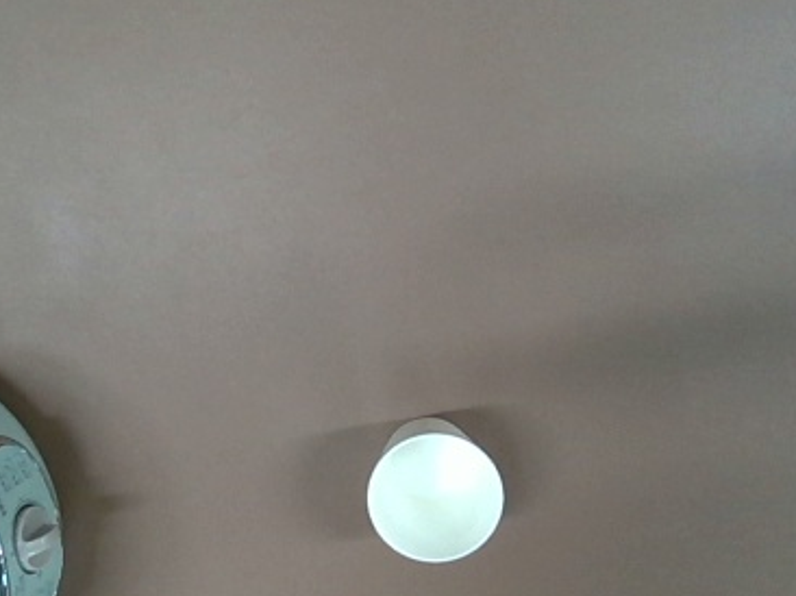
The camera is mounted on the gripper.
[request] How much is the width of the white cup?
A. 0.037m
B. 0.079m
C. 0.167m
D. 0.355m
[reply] B. 0.079m
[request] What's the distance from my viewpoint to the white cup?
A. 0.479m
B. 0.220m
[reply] A. 0.479m
